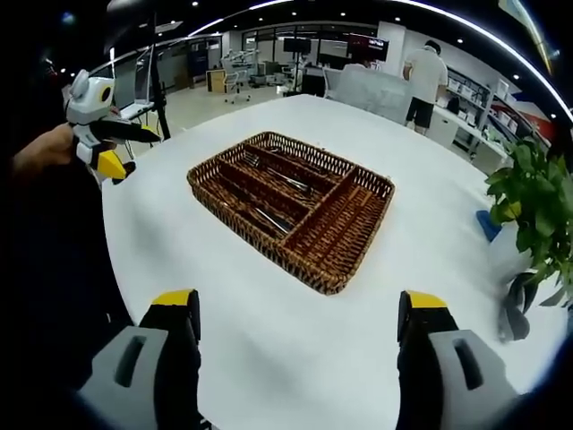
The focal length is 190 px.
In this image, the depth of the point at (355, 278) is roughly 10.5 inches.
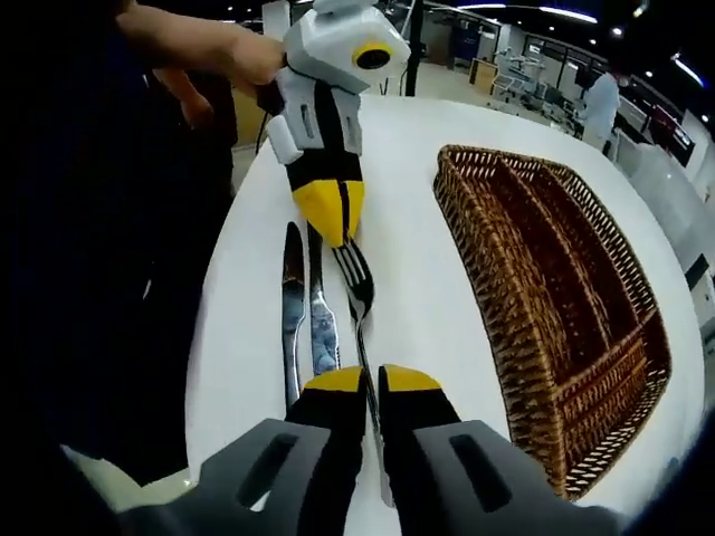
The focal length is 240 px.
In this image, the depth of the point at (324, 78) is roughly 5.1 inches.
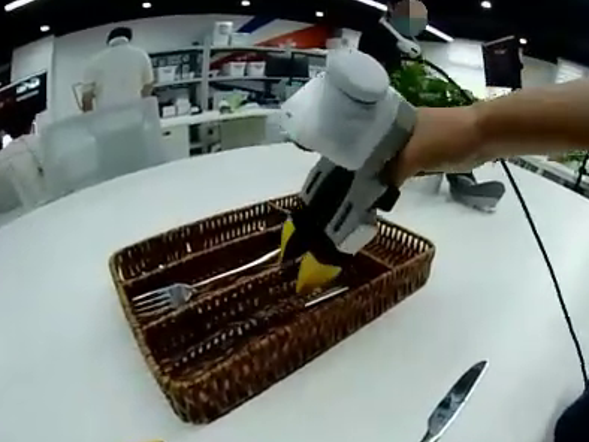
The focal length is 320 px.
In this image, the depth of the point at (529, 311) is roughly 13.0 inches.
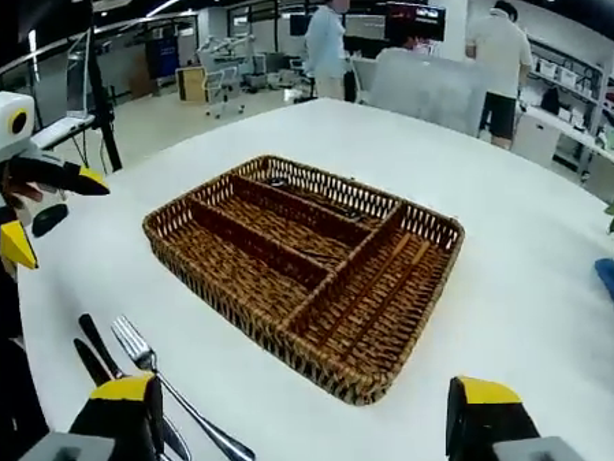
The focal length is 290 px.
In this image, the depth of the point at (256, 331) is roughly 10.0 inches.
